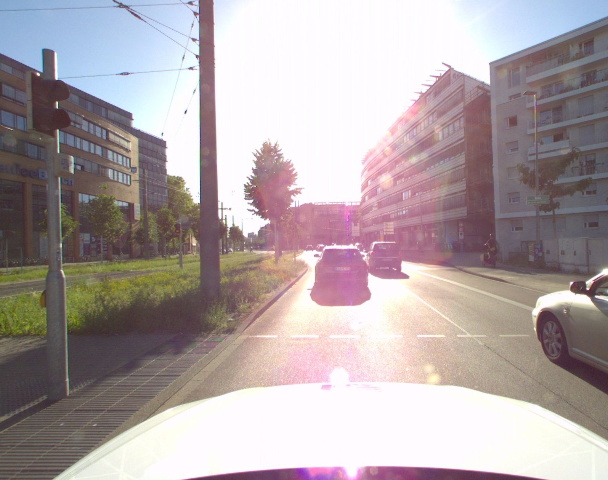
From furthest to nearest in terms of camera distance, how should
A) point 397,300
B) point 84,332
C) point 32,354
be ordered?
point 397,300
point 84,332
point 32,354

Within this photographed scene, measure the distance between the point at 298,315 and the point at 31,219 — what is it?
184 ft

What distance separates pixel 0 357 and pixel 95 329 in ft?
4.73

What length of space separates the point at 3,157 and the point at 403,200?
184ft

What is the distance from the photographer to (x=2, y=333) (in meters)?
7.60

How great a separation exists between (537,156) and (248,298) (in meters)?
37.8

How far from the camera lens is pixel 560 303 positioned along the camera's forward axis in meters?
4.33

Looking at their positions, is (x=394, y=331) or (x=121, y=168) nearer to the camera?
(x=394, y=331)

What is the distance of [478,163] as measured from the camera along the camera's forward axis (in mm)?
44431

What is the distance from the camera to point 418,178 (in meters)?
58.1

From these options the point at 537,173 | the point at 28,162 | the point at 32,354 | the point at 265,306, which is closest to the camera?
the point at 32,354

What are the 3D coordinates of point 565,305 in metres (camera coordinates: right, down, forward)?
(3.26, 0.80, 4.23)

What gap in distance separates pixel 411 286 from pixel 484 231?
141ft

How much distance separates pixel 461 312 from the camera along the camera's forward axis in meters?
7.93

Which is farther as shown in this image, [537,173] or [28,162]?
[28,162]

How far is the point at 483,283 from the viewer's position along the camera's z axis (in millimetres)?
13213

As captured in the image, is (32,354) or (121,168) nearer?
(32,354)

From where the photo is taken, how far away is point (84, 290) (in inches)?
520

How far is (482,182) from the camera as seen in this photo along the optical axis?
40604 millimetres

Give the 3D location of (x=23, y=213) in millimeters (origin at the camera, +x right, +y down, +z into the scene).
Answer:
(-34809, -3315, 51179)

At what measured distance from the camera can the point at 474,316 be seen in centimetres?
753

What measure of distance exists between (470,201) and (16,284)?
4292 cm

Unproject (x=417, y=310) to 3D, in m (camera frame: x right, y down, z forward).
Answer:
(2.67, 1.61, 8.31)
